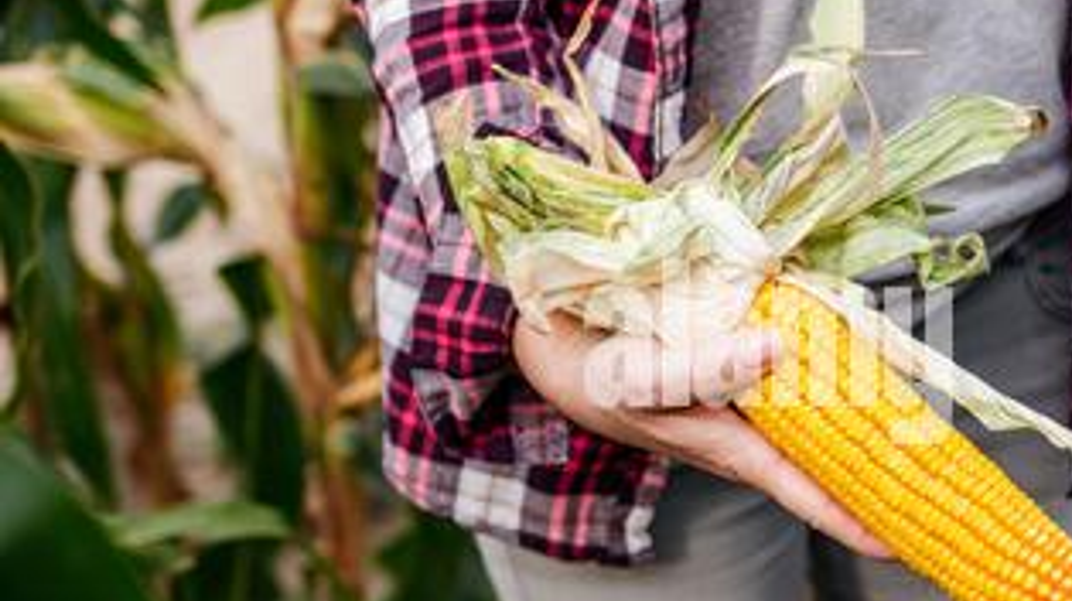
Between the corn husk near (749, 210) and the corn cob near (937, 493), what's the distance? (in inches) 6.1 inches
